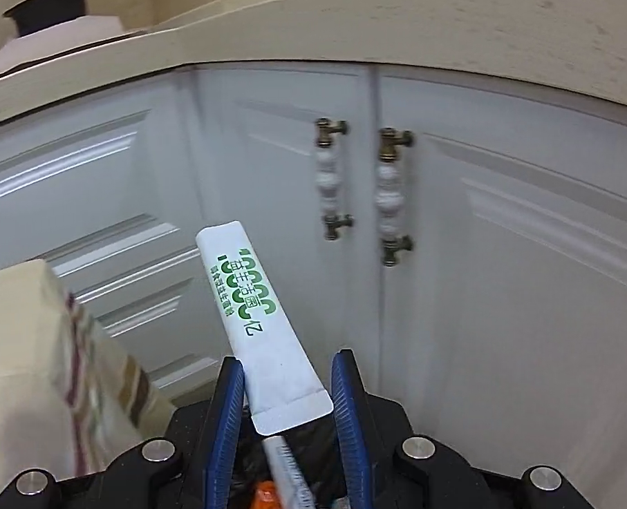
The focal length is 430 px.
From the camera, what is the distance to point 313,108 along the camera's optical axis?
40.7cm

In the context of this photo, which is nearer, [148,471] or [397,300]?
[148,471]

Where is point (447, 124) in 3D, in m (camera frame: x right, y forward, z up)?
(0.097, 0.285, 0.093)

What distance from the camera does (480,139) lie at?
26.6 cm

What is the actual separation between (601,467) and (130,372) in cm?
55.2

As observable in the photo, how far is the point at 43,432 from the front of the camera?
0.744 ft

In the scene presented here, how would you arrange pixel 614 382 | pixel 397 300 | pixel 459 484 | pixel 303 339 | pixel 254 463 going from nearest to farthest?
pixel 459 484 → pixel 614 382 → pixel 397 300 → pixel 254 463 → pixel 303 339

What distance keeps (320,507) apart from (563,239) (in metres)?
0.424

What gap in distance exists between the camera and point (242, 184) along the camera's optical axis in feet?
2.077

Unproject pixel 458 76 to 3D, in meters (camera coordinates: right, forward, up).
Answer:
(0.099, 0.257, 0.120)

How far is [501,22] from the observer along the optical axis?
0.186m

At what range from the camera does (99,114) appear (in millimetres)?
559

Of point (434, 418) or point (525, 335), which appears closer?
point (525, 335)

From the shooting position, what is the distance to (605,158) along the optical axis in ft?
0.631

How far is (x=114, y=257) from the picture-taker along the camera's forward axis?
2.188 ft

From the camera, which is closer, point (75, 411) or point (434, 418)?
point (75, 411)

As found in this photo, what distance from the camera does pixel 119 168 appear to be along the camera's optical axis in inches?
24.20

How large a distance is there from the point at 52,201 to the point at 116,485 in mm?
634

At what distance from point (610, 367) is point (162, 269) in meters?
0.691

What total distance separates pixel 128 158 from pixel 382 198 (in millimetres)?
463

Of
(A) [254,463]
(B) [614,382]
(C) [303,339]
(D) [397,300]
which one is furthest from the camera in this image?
(C) [303,339]

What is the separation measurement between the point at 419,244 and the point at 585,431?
0.214 metres

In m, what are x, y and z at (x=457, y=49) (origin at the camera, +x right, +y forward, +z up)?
(0.086, 0.219, 0.120)
